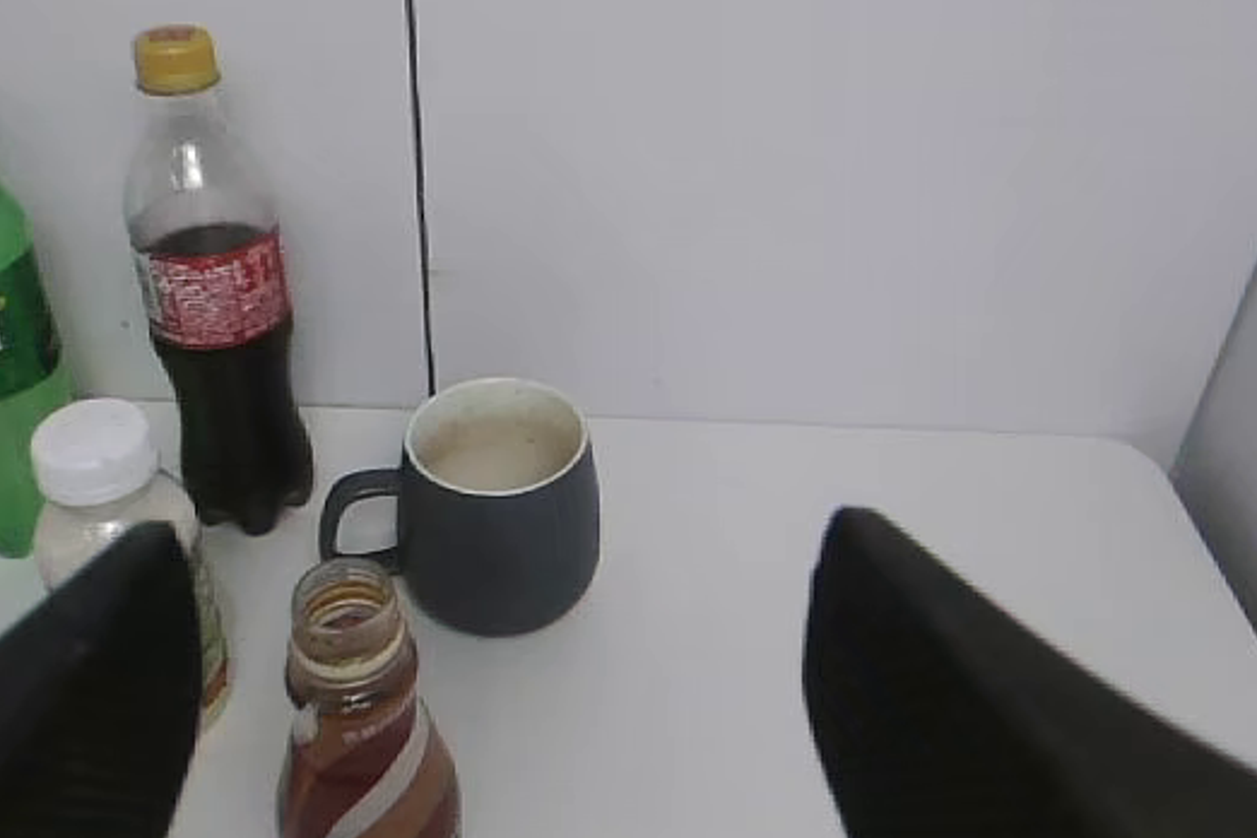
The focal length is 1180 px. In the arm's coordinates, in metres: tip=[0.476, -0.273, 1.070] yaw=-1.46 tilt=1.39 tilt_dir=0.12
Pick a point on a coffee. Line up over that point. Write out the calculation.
Coffee: at (372, 781)
Where the gripper would land: below the picture
Error right in the picture ~ -0.044 m
Error up in the picture ~ 0.121 m
Picture right, in the arm's axes = (cos(yaw), sin(yaw)) = (cos(-1.46), sin(-1.46)) = (0.111, -0.994)
Picture up, in the arm's axes = (-sin(yaw), cos(yaw)) = (0.994, 0.111)
Move = error right * picture right + error up * picture up = -0.044 * (0.111, -0.994) + 0.121 * (0.994, 0.111) = (0.115, 0.057) m
Target = tip + move = (0.476, -0.273) + (0.115, 0.057) = (0.591, -0.216) m
Length of the move = sqrt(0.115**2 + 0.057**2) = 0.128 m
Lined up already (within 0.02 m)? 0.128 >= 0.02, so no
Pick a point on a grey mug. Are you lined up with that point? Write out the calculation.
Grey mug: at (492, 504)
Where the gripper would land: below the picture
Error right in the picture ~ -0.010 m
Error up in the picture ~ 0.255 m
Picture right, in the arm's axes = (cos(yaw), sin(yaw)) = (cos(-1.46), sin(-1.46)) = (0.111, -0.994)
Picture up, in the arm's axes = (-sin(yaw), cos(yaw)) = (0.994, 0.111)
Move = error right * picture right + error up * picture up = -0.010 * (0.111, -0.994) + 0.255 * (0.994, 0.111) = (0.252, 0.038) m
Target = tip + move = (0.476, -0.273) + (0.252, 0.038) = (0.728, -0.235) m
Length of the move = sqrt(0.252**2 + 0.038**2) = 0.255 m
Lined up (within 0.02 m)? 0.255 >= 0.02, so no
